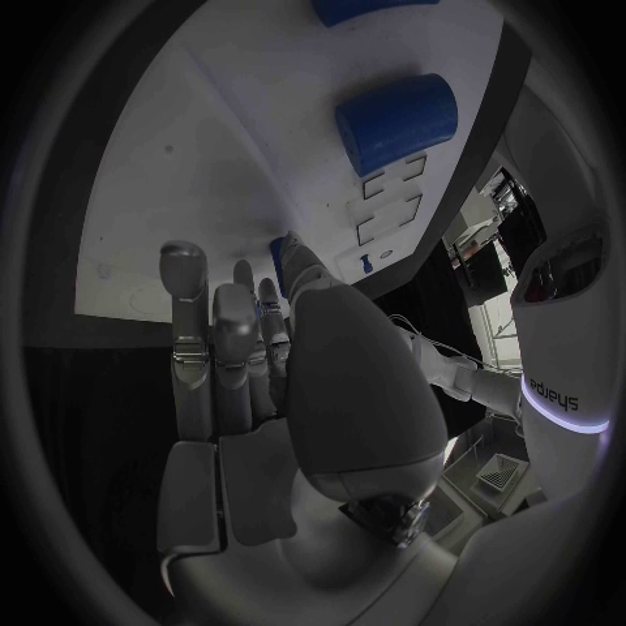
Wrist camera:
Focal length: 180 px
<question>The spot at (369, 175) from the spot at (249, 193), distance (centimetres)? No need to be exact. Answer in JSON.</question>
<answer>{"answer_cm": 8}</answer>
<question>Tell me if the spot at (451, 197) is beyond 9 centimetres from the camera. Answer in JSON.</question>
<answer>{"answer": true}</answer>
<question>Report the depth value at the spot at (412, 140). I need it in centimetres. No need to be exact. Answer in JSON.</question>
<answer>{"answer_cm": 6}</answer>
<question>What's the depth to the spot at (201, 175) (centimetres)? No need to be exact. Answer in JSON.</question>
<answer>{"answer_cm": 6}</answer>
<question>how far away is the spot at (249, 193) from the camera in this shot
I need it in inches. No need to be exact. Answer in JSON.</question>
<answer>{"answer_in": 3}</answer>
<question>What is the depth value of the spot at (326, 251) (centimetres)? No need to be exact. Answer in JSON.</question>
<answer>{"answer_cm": 20}</answer>
